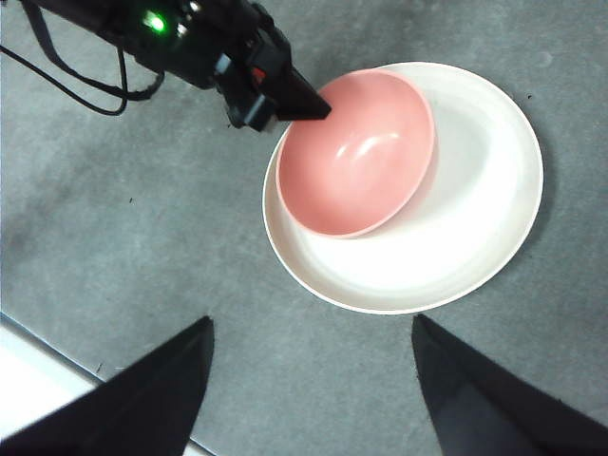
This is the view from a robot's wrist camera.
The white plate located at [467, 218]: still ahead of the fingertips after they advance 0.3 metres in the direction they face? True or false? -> False.
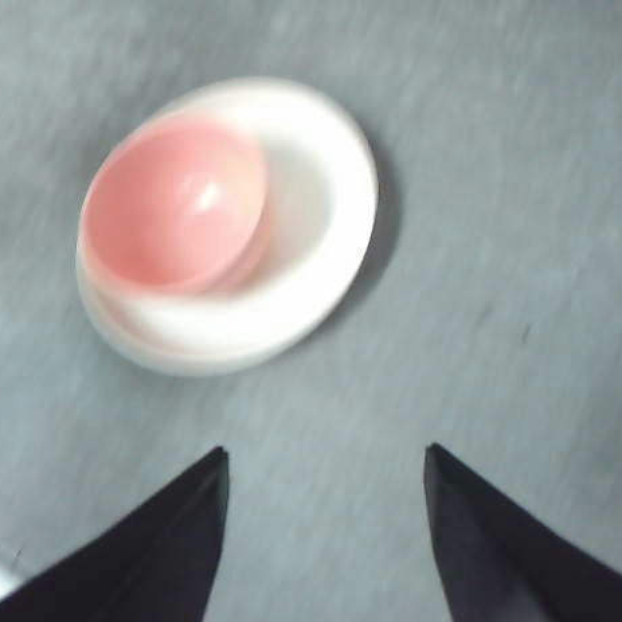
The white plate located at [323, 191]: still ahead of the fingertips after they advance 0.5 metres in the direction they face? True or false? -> False.
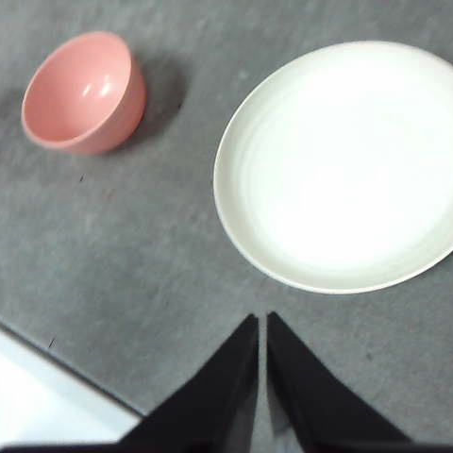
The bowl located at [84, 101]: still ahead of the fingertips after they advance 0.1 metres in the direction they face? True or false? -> True.
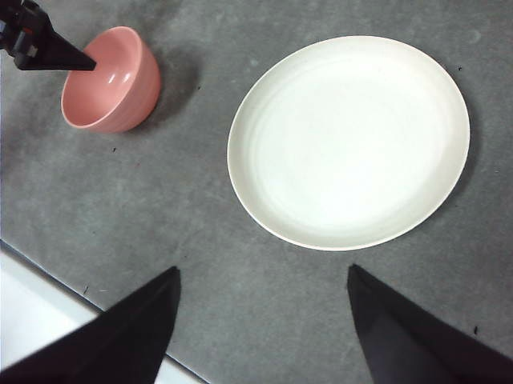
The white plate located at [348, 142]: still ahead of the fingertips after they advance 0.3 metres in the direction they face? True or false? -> False.
